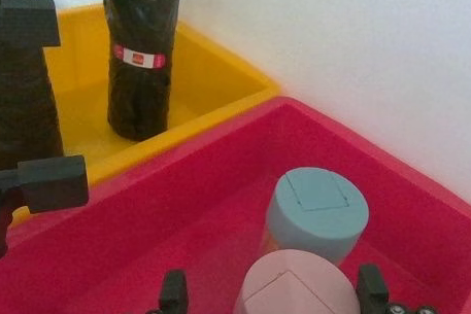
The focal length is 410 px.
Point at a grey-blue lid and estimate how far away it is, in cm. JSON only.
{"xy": [317, 215], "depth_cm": 19.4}
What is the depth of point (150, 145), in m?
0.226
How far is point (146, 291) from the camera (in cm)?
23.4
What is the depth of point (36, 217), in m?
0.177
